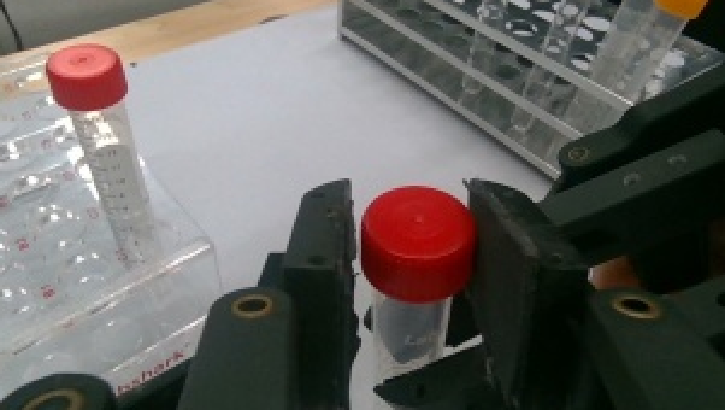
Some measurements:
1. Where along the depth axis is the red cap at pixel (417,239), counting from the camera? Give it in inches.
3.7 inches
2. More than 5 inches between the camera and the spot at pixel (545,177)?
Yes
3. Is the spot at pixel (20,319) nearer to the point the photo was taken from than the spot at pixel (124,215)?
Yes
4. Estimate how far from the lens the spot at pixel (507,244) is. Give it in inches.
3.2 inches
5. Estimate the distance that separates the spot at pixel (124,215) and the red cap at pixel (417,239). Give it in inches.
5.2 inches
6. What's the camera depth reading for the spot at pixel (625,326)? Give it in inches.
2.6 inches
7. Is the spot at pixel (49,182) in excess of 5 inches from the lens?
Yes
